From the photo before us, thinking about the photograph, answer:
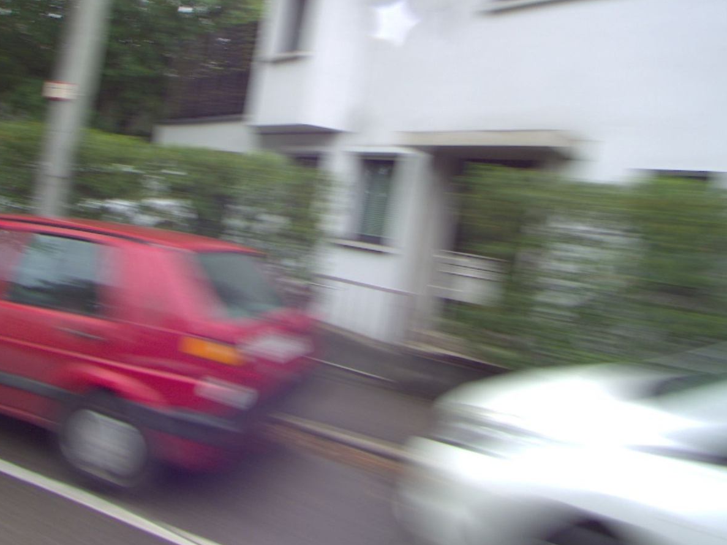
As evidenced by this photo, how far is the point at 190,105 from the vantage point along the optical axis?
534 inches

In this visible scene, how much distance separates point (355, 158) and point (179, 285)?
6.83 meters

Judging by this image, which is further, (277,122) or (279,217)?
(277,122)

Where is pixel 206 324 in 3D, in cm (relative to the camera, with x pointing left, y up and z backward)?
(81, -26, -305)

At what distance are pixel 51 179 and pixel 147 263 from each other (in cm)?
440

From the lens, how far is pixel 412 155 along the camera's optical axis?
8.92 m

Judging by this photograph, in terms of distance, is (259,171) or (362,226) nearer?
(259,171)

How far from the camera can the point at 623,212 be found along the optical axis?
5.24 meters

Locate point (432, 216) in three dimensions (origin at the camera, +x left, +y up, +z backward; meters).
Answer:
(-0.92, 0.74, -8.49)

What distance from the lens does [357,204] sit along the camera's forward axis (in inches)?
390

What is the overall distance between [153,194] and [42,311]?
3909 millimetres

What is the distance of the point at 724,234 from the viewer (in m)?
5.38

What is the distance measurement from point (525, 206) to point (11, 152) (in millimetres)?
6322

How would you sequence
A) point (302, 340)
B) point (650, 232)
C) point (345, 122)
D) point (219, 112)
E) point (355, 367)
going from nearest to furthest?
point (302, 340), point (650, 232), point (355, 367), point (345, 122), point (219, 112)

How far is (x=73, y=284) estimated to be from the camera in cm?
378

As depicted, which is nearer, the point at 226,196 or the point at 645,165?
the point at 226,196

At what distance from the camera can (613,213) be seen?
5237 millimetres

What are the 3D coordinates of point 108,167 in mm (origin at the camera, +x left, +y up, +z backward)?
(3027, 1197, -6844)

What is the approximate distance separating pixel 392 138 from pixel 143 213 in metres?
4.04

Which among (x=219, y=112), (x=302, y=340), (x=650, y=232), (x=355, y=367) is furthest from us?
(x=219, y=112)

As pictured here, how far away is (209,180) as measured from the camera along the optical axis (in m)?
6.48

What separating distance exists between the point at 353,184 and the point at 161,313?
271 inches

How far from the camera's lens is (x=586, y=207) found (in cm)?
533
